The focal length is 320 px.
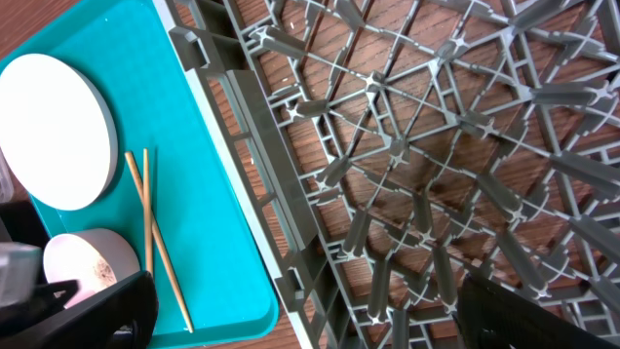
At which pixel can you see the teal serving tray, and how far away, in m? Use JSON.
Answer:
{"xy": [207, 223], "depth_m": 0.361}

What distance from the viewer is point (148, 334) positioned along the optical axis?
9.2 centimetres

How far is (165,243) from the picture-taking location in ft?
1.26

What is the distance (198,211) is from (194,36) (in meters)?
0.20

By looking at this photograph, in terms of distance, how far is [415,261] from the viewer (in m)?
0.30

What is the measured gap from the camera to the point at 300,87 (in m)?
0.28

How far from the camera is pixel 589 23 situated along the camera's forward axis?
21.2cm

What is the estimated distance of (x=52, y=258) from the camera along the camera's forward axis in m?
0.39

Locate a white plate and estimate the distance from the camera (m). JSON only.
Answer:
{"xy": [51, 131], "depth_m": 0.391}

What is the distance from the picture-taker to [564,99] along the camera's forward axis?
0.19 meters

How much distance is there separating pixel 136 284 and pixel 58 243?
39.5 centimetres

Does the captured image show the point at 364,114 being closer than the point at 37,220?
Yes

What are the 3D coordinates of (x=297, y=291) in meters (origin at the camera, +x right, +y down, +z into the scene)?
(-0.010, 0.093, 0.249)

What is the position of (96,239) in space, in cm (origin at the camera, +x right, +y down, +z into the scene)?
(-25.1, 7.6, 36.6)

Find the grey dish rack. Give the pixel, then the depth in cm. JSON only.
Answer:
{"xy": [416, 174], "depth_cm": 28.0}

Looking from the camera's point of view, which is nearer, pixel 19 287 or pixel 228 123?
pixel 19 287

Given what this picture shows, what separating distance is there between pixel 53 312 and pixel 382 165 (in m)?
0.35

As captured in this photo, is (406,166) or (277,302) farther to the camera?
(277,302)

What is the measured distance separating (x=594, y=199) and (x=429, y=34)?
177mm

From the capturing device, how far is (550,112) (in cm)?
24.0
